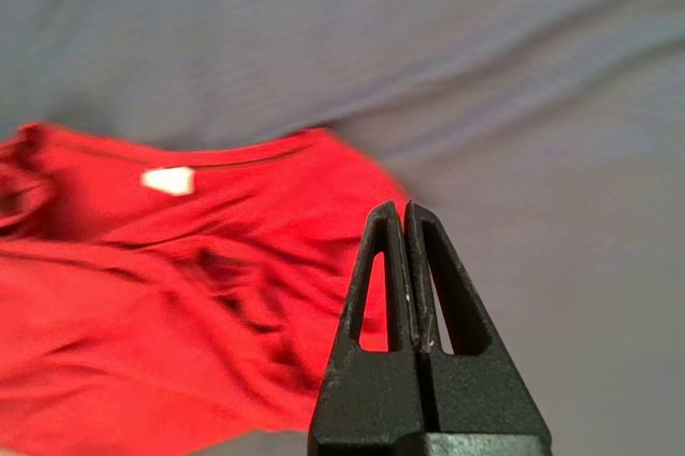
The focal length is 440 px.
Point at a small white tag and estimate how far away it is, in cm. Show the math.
Pixel: (170, 181)
Endpoints: (140, 181), (193, 181)
Apparent size = 193 − 140 = 53 px
Actual size ≈ 3.4 cm
Depth = focal length × actual size / apparent size = 440 × 3.4 / 53 = 28.2 cm
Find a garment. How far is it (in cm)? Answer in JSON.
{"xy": [136, 302], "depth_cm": 27.6}
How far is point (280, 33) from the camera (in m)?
0.280
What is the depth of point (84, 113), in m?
0.298
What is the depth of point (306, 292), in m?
0.275
